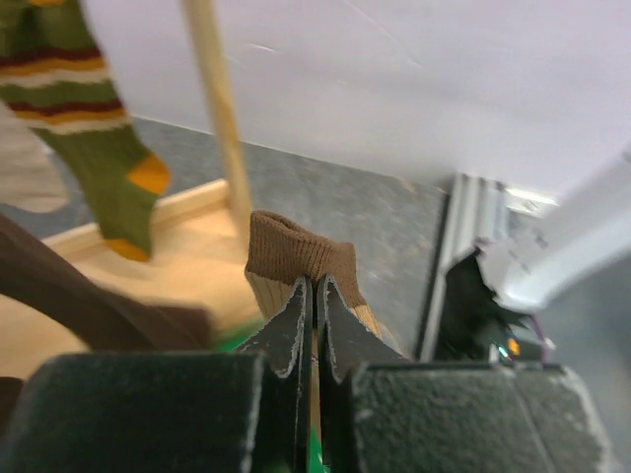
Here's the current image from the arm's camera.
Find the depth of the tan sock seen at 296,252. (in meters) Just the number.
0.146
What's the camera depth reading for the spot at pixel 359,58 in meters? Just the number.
0.578
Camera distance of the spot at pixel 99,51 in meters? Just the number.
0.290
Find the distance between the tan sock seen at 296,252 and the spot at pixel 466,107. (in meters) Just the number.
0.535
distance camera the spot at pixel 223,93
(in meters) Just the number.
0.337
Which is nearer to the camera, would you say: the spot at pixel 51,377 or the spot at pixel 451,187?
spot at pixel 51,377
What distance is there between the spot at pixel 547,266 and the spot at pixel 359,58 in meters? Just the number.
0.410
